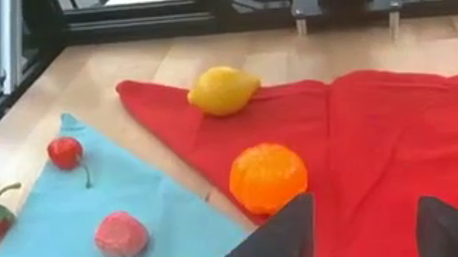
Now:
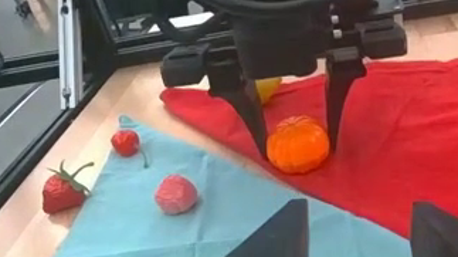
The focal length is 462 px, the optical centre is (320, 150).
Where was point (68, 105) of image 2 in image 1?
[2, 91]
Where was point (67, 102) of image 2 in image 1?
[1, 87]
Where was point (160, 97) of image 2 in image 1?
[117, 88]
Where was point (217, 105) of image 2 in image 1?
[182, 108]
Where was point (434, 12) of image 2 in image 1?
[434, 11]
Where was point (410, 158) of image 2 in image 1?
[408, 206]
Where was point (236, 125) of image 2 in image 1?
[202, 138]
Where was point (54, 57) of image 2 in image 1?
out of view
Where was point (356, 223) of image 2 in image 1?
out of view
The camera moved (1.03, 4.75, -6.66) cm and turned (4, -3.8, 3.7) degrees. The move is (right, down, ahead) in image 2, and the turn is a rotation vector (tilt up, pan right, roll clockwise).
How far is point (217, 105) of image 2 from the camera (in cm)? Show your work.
In image 1: (182, 108)
Lens distortion: small
Without the rotation = (182, 108) rotated by (-4, 3.8, -3.7) degrees = (214, 149)
Parallax in y = 149 - 105 = 44 px
Pixels from centre = 149 - 150 = -1 px
Depth = (focal length * move down - pixels from centre * move ahead) / parallax = (462 * 4.75 - (-1) * (-6.66)) / 44 = (2194.5 - 6.66) / 44 = 2187.84 / 44 = 49.7 cm
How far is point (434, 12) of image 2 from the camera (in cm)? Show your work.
In image 1: (434, 11)
Lens distortion: small
Without the rotation = (434, 11) rotated by (-4, 3.8, -3.7) degrees = (456, 35)
Parallax in y = 35 - 12 = 23 px
Pixels from centre = 35 - 150 = -115 px
Depth = (focal length * move down - pixels from centre * move ahead) / parallax = (462 * 4.75 - (-115) * (-6.66)) / 23 = (2194.5 - 765.9) / 23 = 1428.6 / 23 = 62.1 cm
